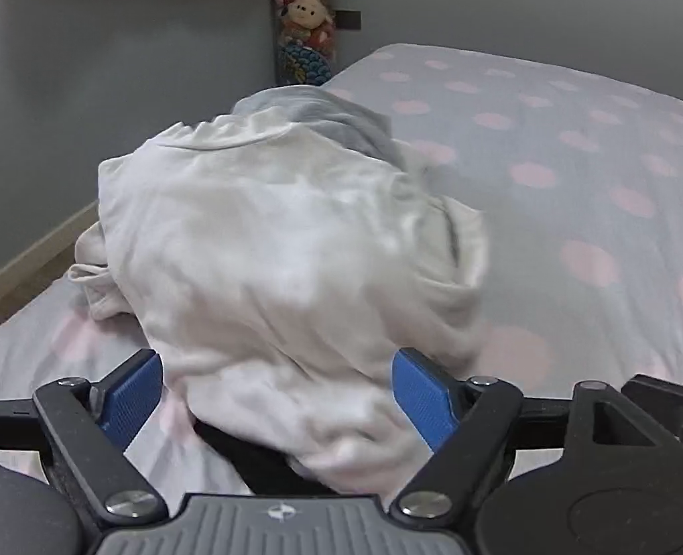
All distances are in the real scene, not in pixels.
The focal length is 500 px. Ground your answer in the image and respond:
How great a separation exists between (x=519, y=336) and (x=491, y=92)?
706 millimetres

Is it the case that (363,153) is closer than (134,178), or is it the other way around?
(134,178)

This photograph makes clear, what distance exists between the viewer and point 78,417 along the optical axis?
0.08 metres

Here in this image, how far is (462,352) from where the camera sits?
0.41 m

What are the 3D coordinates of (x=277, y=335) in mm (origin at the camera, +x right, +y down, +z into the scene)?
(-46, 42, 365)

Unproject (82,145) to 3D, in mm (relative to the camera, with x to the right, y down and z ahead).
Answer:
(-746, -380, 1287)

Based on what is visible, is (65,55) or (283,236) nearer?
(283,236)

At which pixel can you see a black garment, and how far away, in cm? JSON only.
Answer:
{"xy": [258, 462], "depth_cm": 34.3}

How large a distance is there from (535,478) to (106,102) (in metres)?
1.54

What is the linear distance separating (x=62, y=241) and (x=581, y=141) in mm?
1352

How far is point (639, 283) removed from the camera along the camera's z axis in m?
0.52

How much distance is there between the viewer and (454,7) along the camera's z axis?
5.996 feet

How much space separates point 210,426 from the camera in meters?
0.37

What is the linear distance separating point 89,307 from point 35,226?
39.66 inches

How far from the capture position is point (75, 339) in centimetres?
43.7

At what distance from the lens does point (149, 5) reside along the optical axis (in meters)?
1.32

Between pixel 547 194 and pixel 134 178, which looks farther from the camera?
pixel 547 194

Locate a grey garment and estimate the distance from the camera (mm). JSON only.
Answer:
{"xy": [318, 112], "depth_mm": 533}

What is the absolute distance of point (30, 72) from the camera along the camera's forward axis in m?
1.04
